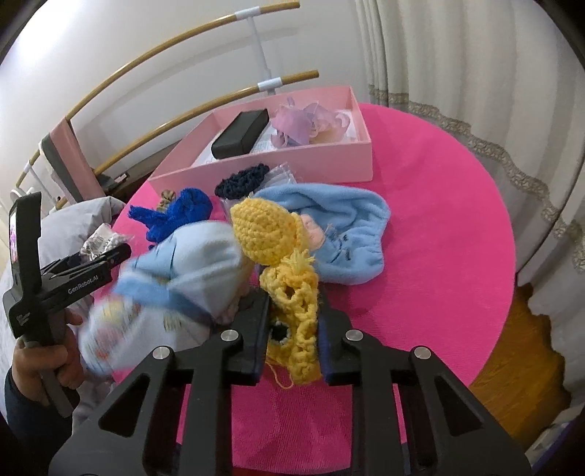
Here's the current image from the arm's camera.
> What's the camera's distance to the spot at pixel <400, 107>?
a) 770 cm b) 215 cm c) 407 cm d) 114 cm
d) 114 cm
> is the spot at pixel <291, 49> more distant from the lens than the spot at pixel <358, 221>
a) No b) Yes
b) Yes
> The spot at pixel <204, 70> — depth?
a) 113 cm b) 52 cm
a) 113 cm
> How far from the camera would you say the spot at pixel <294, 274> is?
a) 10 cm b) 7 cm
a) 10 cm
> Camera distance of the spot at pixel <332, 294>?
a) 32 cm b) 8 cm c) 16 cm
c) 16 cm
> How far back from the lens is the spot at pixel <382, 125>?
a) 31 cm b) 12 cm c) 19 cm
a) 31 cm
